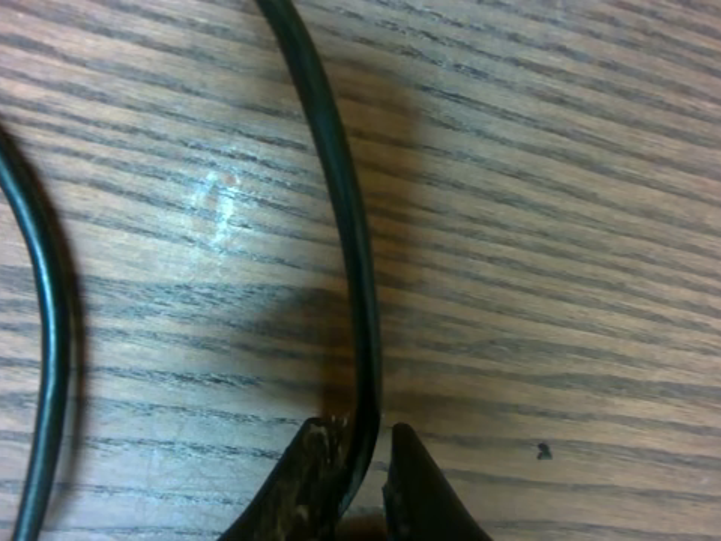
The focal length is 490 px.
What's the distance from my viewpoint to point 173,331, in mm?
95 mm.
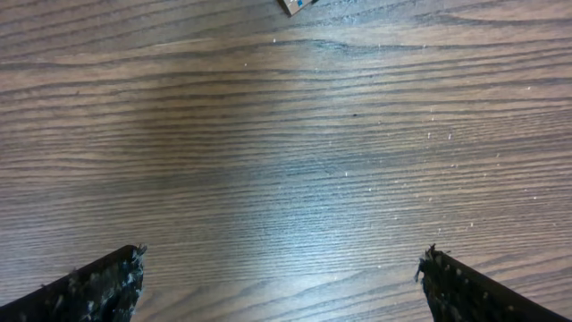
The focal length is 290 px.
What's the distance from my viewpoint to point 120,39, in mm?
148 mm.
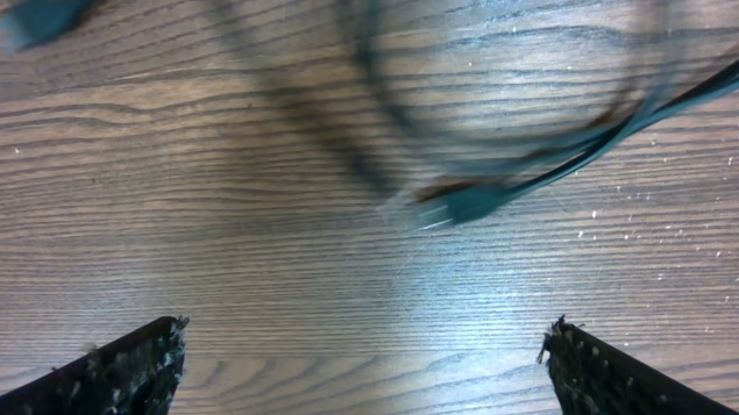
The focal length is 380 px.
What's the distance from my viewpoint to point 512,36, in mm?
142 mm.
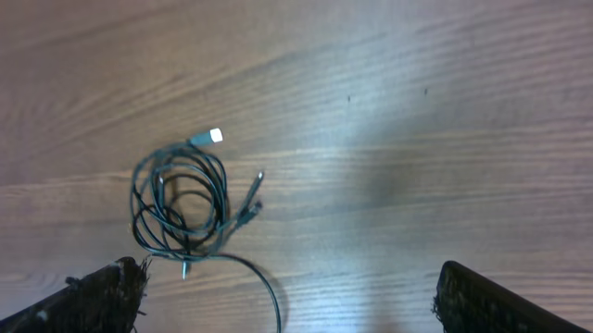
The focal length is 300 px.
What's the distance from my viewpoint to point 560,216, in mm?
315 mm.
